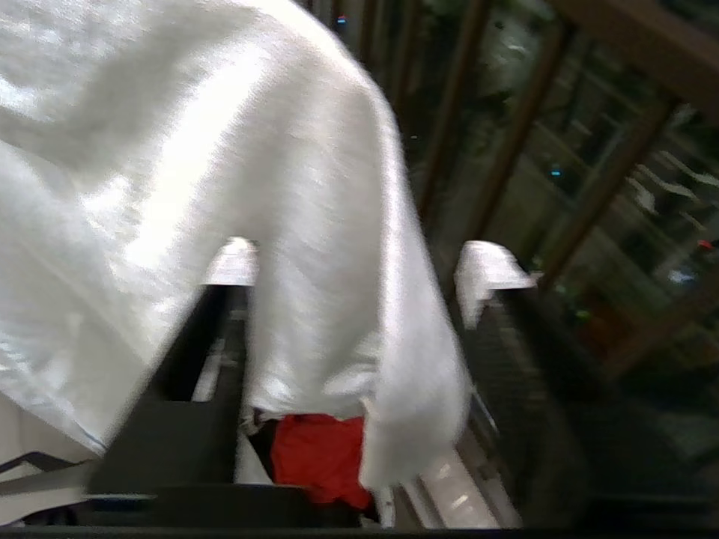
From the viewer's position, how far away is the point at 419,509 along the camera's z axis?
89.0 centimetres

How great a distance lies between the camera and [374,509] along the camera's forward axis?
0.86 meters

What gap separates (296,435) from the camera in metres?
0.87

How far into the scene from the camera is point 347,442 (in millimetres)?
842

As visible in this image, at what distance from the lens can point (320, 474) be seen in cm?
82.8

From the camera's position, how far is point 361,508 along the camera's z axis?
858 millimetres

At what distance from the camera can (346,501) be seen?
2.754 ft

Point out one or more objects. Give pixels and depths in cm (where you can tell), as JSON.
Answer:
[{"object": "garment", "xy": [139, 150]}, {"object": "red cloth", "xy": [320, 457], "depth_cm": 84.0}]
